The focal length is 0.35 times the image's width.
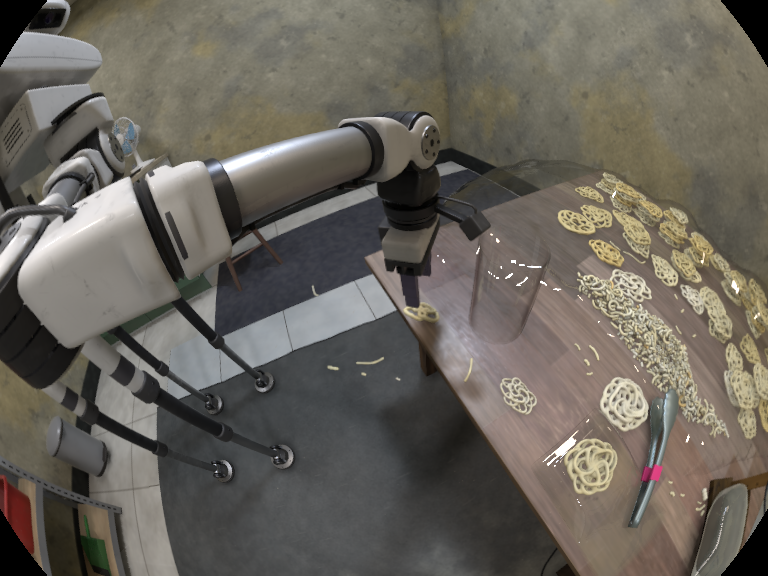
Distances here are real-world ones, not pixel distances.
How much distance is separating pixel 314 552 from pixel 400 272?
36.39 inches

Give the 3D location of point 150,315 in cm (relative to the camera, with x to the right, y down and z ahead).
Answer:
(-166.5, 19.6, 138.4)

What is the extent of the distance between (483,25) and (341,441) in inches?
96.11

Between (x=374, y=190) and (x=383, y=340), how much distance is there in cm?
139.0

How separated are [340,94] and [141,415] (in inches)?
94.81

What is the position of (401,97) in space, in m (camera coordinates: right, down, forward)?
(0.137, -1.496, 1.724)

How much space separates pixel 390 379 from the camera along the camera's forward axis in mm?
962

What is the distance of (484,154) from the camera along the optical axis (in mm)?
1852

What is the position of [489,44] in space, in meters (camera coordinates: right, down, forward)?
(0.704, -1.626, 1.152)

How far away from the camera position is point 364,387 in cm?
95.3

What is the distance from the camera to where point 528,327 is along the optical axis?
411 millimetres

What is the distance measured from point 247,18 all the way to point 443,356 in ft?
6.940

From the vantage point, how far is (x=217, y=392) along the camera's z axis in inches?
39.29

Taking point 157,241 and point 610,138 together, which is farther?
point 610,138

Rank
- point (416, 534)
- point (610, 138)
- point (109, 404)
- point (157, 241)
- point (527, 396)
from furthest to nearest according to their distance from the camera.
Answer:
point (109, 404), point (610, 138), point (416, 534), point (527, 396), point (157, 241)

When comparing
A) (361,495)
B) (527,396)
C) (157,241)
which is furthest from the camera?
(361,495)

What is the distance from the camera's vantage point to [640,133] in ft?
2.227

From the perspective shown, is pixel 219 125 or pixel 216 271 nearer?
pixel 219 125

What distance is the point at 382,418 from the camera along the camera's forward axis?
86.0 cm

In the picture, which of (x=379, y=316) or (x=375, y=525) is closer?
(x=375, y=525)

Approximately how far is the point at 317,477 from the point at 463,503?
487 millimetres

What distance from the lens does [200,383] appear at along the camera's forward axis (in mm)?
1039

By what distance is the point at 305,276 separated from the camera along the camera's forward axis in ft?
4.729
